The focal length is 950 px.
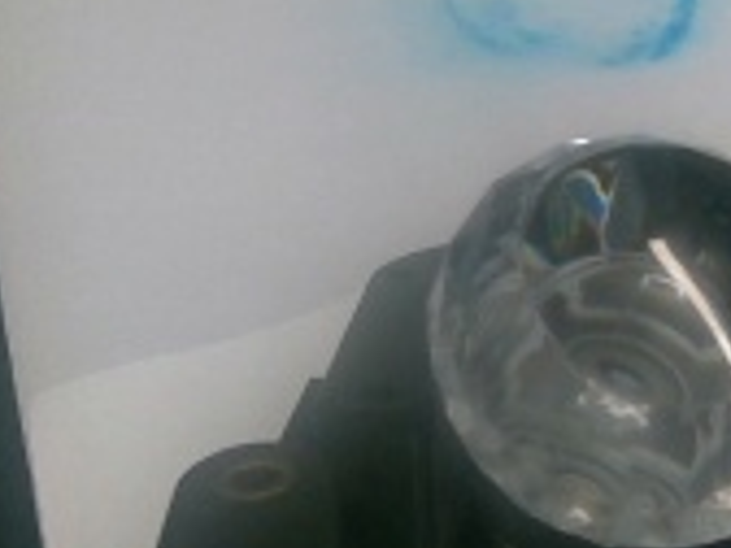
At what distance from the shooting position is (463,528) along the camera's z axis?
0.091 metres

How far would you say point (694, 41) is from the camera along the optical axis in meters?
0.168

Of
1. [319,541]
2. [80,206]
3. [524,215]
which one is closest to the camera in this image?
[319,541]

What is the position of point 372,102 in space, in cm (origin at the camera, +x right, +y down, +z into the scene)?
(0.2, -2.9, 16.5)

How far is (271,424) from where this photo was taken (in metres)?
0.137

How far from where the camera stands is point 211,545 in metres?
0.068

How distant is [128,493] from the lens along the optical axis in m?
0.133

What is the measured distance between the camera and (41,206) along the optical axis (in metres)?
0.159

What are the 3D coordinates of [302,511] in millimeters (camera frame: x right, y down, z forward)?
(-4, 18, 71)

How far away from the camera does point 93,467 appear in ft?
0.445

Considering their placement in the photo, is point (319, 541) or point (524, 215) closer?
point (319, 541)

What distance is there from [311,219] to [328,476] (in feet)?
0.271

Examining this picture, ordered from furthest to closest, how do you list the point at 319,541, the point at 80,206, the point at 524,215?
the point at 80,206 > the point at 524,215 > the point at 319,541

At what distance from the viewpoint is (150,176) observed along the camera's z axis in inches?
6.32

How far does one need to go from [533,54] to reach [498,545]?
105mm

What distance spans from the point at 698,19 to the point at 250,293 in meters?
0.097

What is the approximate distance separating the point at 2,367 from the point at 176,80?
0.055 meters

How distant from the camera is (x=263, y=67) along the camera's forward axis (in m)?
0.171

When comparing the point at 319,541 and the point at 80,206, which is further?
the point at 80,206

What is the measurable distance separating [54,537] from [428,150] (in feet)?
0.263

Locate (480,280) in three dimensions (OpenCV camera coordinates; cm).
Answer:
(1.1, 0.1, 8.8)
